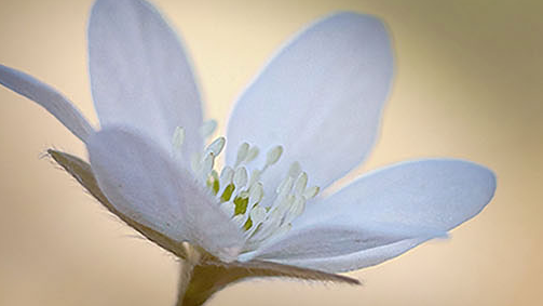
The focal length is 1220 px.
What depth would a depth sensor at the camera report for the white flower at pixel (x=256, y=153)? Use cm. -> 6.3 centimeters
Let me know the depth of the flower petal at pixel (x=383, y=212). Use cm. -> 6.0 centimeters
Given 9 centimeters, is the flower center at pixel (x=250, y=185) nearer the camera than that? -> Yes
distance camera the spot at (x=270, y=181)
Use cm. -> 6.4 centimeters
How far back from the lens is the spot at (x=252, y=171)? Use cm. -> 6.4 centimeters
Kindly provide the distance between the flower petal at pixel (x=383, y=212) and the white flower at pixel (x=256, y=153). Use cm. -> 0.8 centimeters
